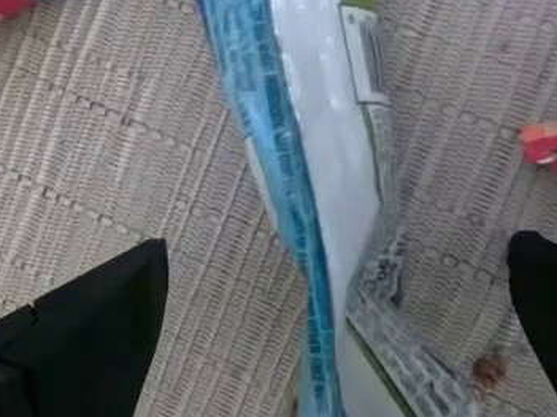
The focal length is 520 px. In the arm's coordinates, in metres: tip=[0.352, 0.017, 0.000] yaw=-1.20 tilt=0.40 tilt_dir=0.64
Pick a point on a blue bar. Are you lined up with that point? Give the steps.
Blue bar: pixel (286, 111)
Where the gripper would land: (334, 251)
Offset right in the image: about -0.008 m
Offset up in the image: about 0.028 m
Image right, in the arm's axes = (cos(yaw), sin(yaw)) = (cos(-1.20), sin(-1.20)) = (0.362, -0.932)
Image up, in the arm's axes = (-sin(yaw), cos(yaw)) = (0.932, 0.362)
Move = offset right * image right + offset up * image up = -0.008 * (0.362, -0.932) + 0.028 * (0.932, 0.362) = (0.023, 0.018) m
Goal = tip + move = (0.352, 0.017) + (0.023, 0.018) = (0.375, 0.035) m
Length of the move = sqrt(0.023^2 + 0.018^2) = 0.029 m
Lined up (within 0.02 m)? 0.029 >= 0.02, so no
